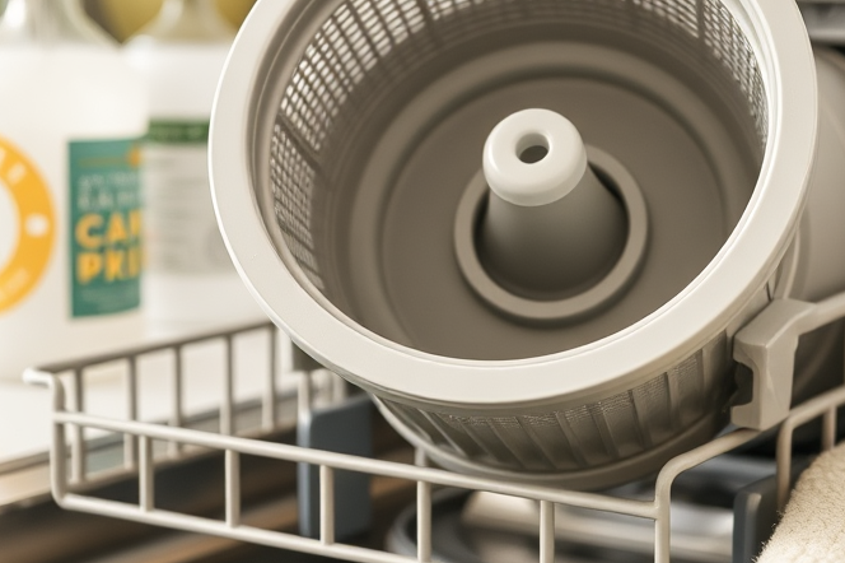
1 inch of clearance, enough for the central gray cone?

no

Judging from the image, how far is the gray perforated colander @ x=424, y=111 from the central gray cone @ x=545, y=209? Answer in a sentence.

distance from the gray perforated colander @ x=424, y=111 to the central gray cone @ x=545, y=209 is roughly 3.7 inches

How far away does the central gray cone sit from the point where this was shot? Answer in a sentence.

In camera coordinates, the central gray cone has a depth of 28.0 inches.

For my depth test, please say which of the gray perforated colander and the white plastic bottle @ x=43, y=162 is the farther object. Answer in a sentence.

Comparing the white plastic bottle @ x=43, y=162 and the gray perforated colander, the more distant object is the white plastic bottle.

